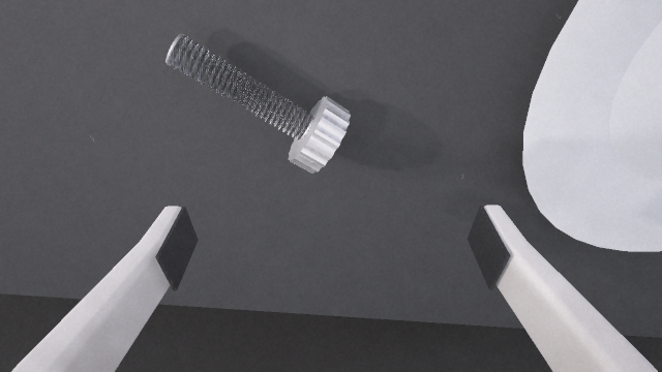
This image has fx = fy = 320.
depth of the bolt at column 306, row 128

~6.4 inches

quick q: the point at column 251, row 174 under 4 inches from the cam?

No

Determine whether the point at column 48, row 238 is positioned at a distance of less than 4 inches from the camera.

No

From the camera, how far is the point at column 116, row 218?

~9.1 inches

